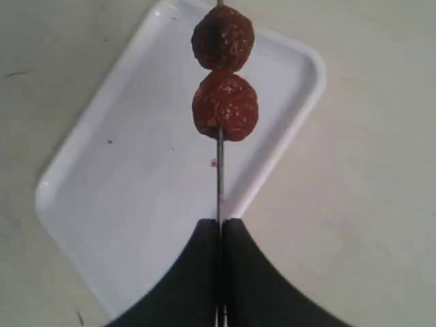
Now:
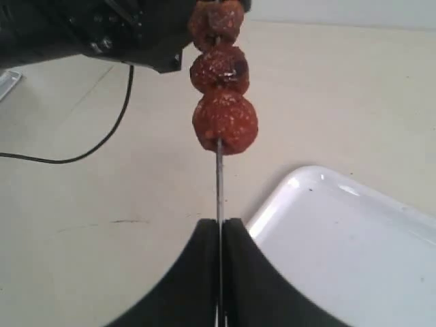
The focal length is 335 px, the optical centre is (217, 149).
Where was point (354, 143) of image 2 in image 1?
out of view
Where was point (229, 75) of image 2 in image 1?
moved
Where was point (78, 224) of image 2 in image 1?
out of view
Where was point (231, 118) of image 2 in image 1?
moved
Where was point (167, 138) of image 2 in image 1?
out of view
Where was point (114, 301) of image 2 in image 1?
[16, 141]
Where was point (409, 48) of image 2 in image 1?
out of view
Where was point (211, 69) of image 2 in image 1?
moved
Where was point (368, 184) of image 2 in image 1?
hidden
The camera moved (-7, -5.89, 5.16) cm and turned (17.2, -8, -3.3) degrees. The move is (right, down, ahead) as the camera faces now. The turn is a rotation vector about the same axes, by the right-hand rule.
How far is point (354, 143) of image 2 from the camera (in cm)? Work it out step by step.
In image 1: out of view, so can't triangulate
Depth by eye ≈ 30.8 cm
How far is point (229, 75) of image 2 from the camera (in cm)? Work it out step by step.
In image 1: it moved, so can't triangulate
Depth by eye ≈ 11.8 cm
